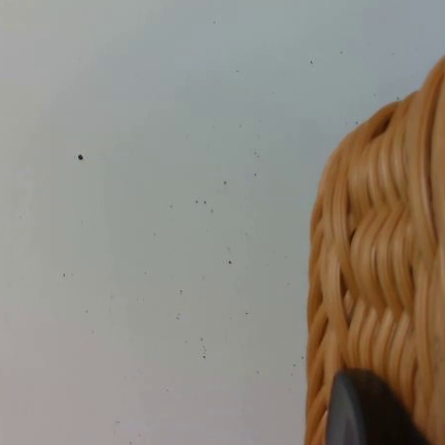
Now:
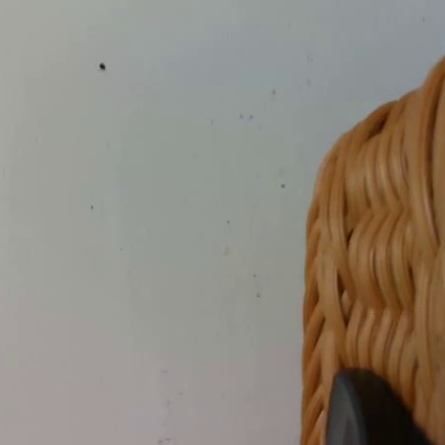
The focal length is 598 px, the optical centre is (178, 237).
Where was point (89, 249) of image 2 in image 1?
[58, 306]
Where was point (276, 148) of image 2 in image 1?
[228, 221]
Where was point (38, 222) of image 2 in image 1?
[14, 281]
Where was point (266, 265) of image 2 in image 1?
[217, 324]
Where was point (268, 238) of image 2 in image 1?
[219, 300]
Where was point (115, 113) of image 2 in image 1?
[87, 189]
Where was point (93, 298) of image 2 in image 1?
[59, 350]
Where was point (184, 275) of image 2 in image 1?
[142, 331]
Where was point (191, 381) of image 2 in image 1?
[145, 428]
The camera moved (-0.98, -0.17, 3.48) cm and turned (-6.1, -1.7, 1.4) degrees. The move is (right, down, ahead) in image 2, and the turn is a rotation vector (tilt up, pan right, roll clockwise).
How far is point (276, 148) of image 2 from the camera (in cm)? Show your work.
In image 1: (228, 221)
Lens distortion: small
With the camera's turn undone = (228, 221) rotated by (6.1, 1.7, -1.4) degrees = (245, 155)
Parallax in x = 245 - 276 = -31 px
Pixels from centre = 245 - 178 = 67 px
Depth = (focal length · move right - pixels from centre · move ahead) / parallax = (598 · (-0.98) - 67 · 3.48) / (-31) = (-586.04 - 233.16) / (-31) = -819.2 / (-31) = 26.4 cm
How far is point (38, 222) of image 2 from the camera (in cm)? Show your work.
In image 1: (14, 281)
Lens distortion: small
With the camera's turn undone = (14, 281) rotated by (6.1, 1.7, -1.4) degrees = (34, 221)
Parallax in x = 34 - 38 = -4 px, too small to triangulate
Estimated depth ≈ 22.0 cm
